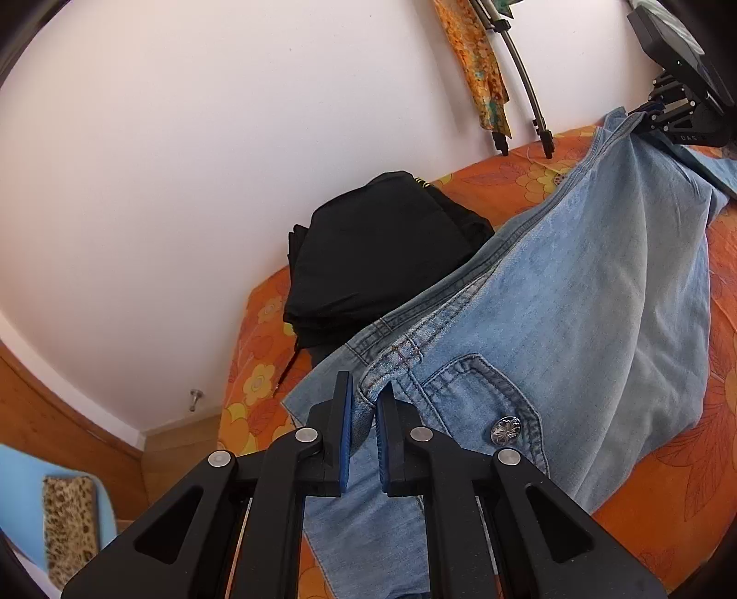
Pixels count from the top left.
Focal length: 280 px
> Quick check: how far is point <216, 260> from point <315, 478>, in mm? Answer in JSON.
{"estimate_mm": 522}
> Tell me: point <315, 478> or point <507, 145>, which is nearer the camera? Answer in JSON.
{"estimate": "point <315, 478>"}
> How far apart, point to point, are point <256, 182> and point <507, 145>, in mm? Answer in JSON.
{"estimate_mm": 456}
